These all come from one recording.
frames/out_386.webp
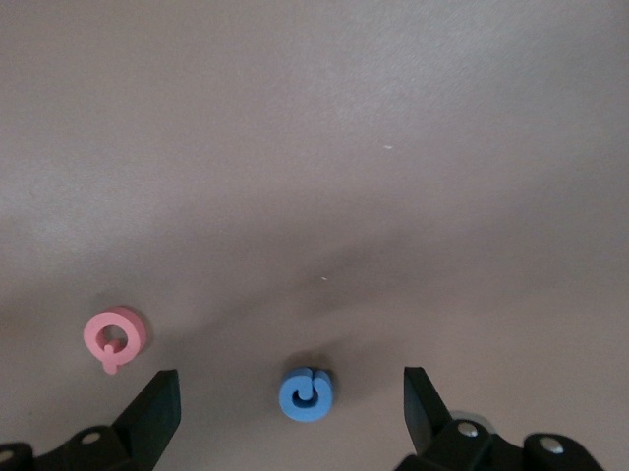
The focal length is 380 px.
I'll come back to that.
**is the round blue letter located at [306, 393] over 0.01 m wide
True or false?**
True.

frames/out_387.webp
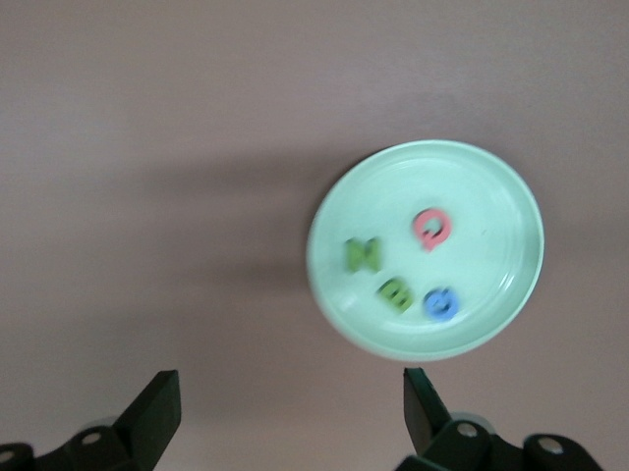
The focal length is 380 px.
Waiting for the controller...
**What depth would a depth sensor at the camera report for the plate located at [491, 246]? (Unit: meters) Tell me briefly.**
Somewhere near 0.342 m.

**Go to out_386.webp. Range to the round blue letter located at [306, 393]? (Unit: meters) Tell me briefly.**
Estimated at 0.218 m.

